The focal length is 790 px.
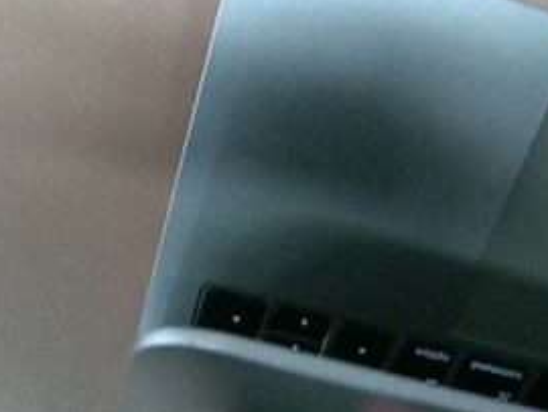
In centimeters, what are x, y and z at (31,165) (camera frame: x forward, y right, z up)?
(20.4, -6.2, 1.0)

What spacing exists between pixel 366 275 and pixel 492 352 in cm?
4.6

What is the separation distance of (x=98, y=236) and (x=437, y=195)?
3.56 inches

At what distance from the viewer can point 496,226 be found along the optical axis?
208 mm

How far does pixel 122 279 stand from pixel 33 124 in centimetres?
4.7

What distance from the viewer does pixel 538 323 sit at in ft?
0.72

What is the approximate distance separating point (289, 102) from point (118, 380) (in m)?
0.10

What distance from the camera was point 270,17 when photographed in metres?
0.19

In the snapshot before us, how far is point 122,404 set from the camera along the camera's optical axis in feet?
0.55

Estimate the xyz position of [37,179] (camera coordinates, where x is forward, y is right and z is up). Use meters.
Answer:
(0.206, -0.061, 0.006)

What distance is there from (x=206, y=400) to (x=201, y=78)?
3.06 inches

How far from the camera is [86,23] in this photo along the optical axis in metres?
0.19

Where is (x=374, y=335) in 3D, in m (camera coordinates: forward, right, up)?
(0.220, 0.028, -0.037)

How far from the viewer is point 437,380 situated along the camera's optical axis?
22.6 cm

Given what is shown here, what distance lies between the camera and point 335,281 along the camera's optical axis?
0.700ft

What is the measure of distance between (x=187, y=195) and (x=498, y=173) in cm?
8.0

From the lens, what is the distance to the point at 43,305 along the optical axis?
219 millimetres

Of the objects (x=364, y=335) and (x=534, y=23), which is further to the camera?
(x=364, y=335)

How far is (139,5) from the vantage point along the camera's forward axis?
19.1cm
